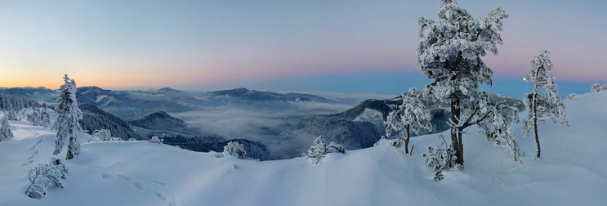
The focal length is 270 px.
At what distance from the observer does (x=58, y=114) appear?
21489mm

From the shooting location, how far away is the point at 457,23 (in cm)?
1308

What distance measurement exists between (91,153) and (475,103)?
2666cm

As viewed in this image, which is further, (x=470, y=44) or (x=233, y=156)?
(x=233, y=156)

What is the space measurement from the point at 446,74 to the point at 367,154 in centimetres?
750

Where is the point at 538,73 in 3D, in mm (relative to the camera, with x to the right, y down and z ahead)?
(14141, -1723, 14340)

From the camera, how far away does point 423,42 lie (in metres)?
14.4

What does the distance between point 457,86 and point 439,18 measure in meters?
3.86

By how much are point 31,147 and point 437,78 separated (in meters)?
36.4

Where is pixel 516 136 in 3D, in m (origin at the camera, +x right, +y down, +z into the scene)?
(16.55, 2.55, 18.80)

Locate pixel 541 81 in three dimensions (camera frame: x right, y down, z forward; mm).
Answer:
(14357, -1291, 14404)

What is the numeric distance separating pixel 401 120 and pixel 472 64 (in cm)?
605

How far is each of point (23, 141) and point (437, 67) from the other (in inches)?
1558

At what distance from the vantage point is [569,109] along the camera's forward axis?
25326 mm

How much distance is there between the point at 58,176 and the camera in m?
12.9

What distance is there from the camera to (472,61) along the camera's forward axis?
44.5ft

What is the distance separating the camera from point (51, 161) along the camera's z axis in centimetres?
1462

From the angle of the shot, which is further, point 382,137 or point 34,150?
point 34,150

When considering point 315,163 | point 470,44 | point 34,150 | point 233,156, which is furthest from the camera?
point 34,150

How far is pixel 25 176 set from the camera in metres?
15.4

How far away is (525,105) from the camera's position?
15.3 metres

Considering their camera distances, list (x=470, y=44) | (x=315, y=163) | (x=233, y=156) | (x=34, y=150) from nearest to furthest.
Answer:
(x=470, y=44)
(x=315, y=163)
(x=233, y=156)
(x=34, y=150)
